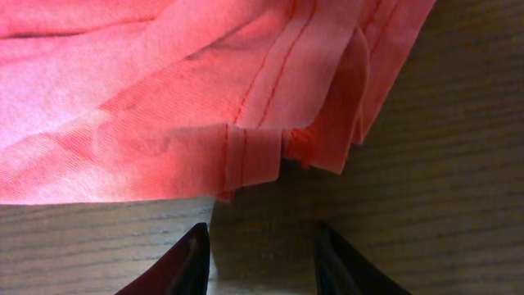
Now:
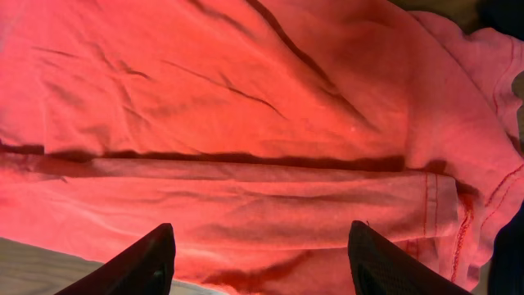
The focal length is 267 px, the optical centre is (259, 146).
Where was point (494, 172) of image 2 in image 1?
out of view
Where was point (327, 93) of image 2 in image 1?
out of view
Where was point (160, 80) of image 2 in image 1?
out of view
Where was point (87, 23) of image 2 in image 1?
out of view
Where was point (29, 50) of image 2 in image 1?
out of view
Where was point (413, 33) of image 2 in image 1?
out of view
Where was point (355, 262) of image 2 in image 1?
on the gripper
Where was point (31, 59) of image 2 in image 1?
out of view
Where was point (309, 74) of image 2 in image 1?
out of view
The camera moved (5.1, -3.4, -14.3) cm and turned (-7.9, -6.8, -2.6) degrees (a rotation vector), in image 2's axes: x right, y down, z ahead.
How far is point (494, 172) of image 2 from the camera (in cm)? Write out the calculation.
Same point in image 1: out of view, so can't triangulate
Estimated depth ~ 18.9 cm
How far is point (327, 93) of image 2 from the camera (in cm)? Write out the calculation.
Same point in image 1: out of view, so can't triangulate
Estimated depth ~ 21.6 cm
